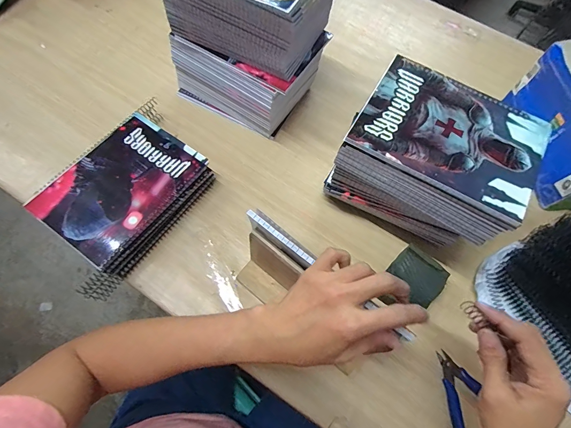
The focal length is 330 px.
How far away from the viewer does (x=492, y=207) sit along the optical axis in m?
0.34

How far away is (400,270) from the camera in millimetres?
469

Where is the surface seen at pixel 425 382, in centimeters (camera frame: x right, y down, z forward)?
(18.1, 21.8, 42.3)

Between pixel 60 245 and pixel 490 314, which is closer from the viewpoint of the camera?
pixel 490 314

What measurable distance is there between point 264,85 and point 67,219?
33.3 centimetres

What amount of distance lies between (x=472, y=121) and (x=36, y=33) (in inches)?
31.33

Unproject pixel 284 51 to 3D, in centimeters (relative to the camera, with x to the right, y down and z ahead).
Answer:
(-0.2, -21.3, 42.8)

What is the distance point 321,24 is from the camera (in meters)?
0.50

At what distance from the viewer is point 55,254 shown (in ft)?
4.53

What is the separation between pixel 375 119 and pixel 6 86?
0.66m

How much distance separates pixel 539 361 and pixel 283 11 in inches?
16.36

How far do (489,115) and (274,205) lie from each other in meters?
0.31

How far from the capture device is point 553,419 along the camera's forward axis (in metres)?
0.25

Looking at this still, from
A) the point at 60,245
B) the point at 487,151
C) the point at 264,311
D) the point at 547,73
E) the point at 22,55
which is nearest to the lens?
the point at 264,311

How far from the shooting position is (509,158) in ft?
1.18

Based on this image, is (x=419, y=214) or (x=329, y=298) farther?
(x=419, y=214)

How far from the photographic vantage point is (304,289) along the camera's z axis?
0.29m

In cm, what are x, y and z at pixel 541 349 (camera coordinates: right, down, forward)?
(20.8, 11.0, 26.5)

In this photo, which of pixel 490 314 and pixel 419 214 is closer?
pixel 490 314

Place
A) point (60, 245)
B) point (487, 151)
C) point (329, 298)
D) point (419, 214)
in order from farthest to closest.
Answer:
point (60, 245), point (419, 214), point (487, 151), point (329, 298)

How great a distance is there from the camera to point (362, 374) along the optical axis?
427 mm

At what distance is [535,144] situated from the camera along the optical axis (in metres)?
0.37

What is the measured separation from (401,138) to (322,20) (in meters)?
0.26
